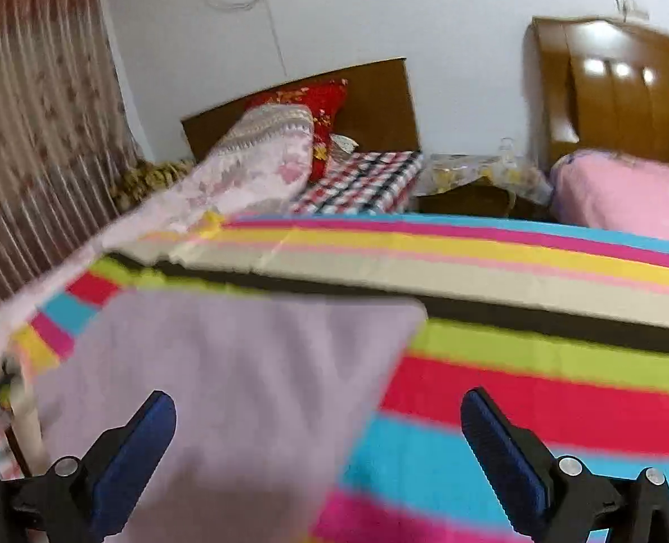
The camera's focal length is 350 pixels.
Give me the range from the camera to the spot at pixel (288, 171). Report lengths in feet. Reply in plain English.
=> Around 4.1 feet.
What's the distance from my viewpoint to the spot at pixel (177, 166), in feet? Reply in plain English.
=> Its depth is about 6.7 feet.
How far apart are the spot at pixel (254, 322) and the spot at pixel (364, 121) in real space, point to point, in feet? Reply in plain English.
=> Around 5.0 feet.
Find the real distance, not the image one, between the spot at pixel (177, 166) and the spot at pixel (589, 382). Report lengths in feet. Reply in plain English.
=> That's roughly 7.7 feet.
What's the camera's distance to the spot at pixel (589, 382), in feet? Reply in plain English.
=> Maybe 0.7 feet.
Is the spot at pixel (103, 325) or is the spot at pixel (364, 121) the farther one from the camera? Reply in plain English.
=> It's the spot at pixel (364, 121).
